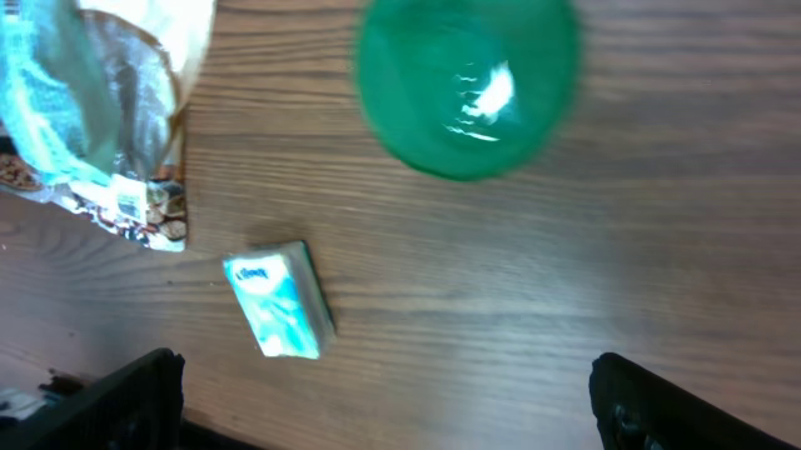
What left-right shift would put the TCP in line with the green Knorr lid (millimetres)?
19 millimeters right
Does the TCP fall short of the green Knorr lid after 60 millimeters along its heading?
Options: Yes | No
No
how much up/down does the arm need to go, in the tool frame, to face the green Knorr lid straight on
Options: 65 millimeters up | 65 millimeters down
65 millimeters up
